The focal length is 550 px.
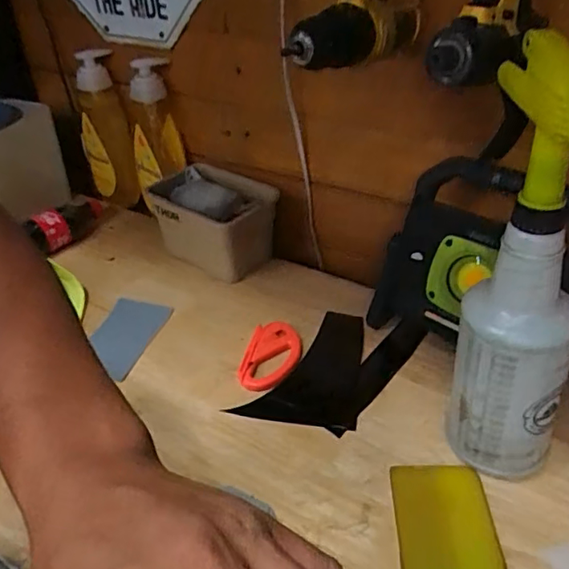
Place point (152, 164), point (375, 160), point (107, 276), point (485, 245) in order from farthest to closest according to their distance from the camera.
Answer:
point (152, 164) > point (107, 276) > point (375, 160) > point (485, 245)

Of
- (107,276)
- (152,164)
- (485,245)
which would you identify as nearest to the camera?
(485,245)

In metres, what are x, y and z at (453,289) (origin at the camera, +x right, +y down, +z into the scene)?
(0.175, 0.005, 0.574)

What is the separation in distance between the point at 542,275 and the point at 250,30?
485 millimetres

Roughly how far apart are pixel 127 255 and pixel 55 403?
0.558m

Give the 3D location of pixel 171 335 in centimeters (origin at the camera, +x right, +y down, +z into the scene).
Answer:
(-13.5, 6.1, 65.8)

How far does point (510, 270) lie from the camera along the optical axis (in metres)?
0.394

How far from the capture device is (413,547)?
438mm

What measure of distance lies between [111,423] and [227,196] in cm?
50.7

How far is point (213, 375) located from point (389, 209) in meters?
0.283

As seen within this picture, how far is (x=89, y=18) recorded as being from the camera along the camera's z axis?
2.715 ft

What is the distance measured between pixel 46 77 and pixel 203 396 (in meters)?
0.687

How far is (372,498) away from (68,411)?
0.314 m

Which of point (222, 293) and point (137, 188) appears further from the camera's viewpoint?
point (137, 188)

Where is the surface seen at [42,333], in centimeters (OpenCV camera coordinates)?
(-12.3, 2.5, 27.7)

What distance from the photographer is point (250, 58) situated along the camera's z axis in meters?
0.715

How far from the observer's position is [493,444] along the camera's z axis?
45.8cm

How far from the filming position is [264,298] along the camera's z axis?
0.695 metres

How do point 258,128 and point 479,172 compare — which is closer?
point 479,172

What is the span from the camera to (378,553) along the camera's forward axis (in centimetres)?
43.8

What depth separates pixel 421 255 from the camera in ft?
1.887

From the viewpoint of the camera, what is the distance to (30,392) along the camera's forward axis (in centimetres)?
25.0

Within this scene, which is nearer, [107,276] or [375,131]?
[375,131]
